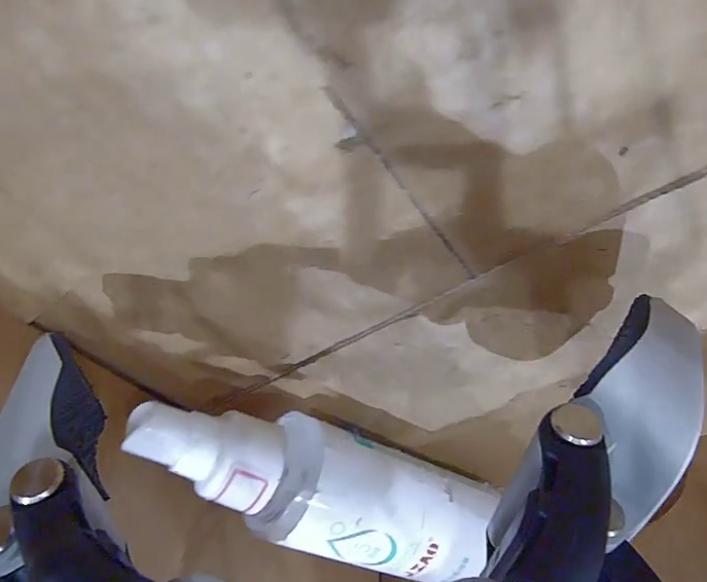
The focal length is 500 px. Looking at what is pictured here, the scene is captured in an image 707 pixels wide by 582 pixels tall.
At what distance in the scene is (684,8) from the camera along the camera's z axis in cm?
8.4

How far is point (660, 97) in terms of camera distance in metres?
0.096

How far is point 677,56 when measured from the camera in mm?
90

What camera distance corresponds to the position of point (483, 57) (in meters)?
0.093

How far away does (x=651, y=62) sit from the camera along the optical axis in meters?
0.091
